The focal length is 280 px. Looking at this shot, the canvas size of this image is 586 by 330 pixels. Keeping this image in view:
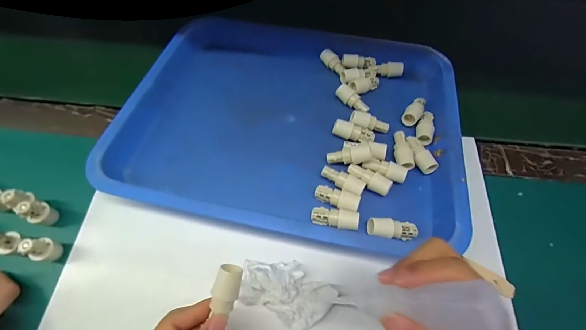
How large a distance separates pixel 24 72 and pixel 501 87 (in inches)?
53.46

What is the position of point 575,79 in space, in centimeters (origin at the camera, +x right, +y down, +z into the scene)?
(66.3, -20.0, 66.6)

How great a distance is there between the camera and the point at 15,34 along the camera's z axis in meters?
0.721

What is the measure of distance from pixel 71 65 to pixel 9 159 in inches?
21.59

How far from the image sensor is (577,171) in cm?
37.9

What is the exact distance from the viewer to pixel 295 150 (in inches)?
15.21

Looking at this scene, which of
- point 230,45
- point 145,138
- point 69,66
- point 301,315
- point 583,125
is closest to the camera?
point 301,315

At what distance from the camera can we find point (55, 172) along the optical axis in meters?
0.515

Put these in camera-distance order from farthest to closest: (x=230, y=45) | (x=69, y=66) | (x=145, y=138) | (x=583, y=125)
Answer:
(x=69, y=66) > (x=583, y=125) > (x=230, y=45) > (x=145, y=138)

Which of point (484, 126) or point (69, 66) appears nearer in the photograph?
point (69, 66)

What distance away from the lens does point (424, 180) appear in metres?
0.362

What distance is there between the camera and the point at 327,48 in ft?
1.535

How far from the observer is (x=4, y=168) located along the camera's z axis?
44.9 centimetres

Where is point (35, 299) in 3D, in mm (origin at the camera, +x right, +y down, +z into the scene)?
(-283, 148, 312)

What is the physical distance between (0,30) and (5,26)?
18 millimetres

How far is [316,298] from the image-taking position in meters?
0.299

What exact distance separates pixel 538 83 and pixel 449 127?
2.063 ft

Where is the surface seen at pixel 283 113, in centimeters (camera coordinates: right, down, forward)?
(-1.3, -7.4, 40.8)

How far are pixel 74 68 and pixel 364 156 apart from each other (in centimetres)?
96.6

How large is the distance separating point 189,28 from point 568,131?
98.9 cm

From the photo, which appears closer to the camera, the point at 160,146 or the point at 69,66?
the point at 160,146

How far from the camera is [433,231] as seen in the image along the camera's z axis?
32.5cm

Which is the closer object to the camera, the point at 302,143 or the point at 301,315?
the point at 301,315
